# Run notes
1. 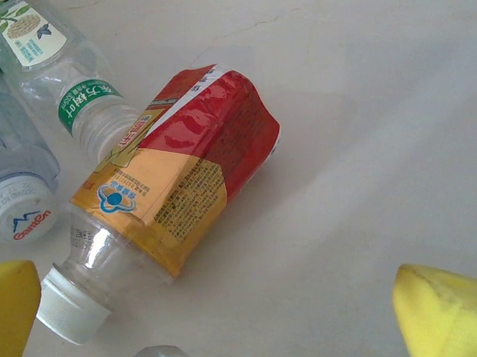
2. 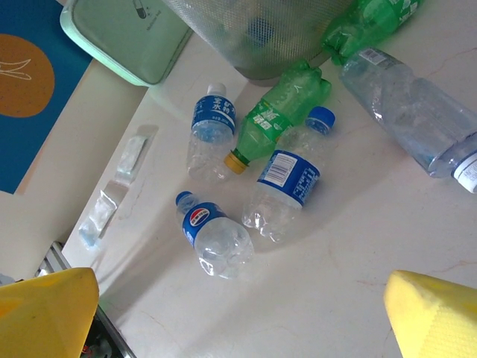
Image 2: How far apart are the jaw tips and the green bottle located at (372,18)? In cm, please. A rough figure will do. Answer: 34 cm
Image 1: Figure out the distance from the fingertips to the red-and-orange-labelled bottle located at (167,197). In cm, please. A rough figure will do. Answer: 5 cm
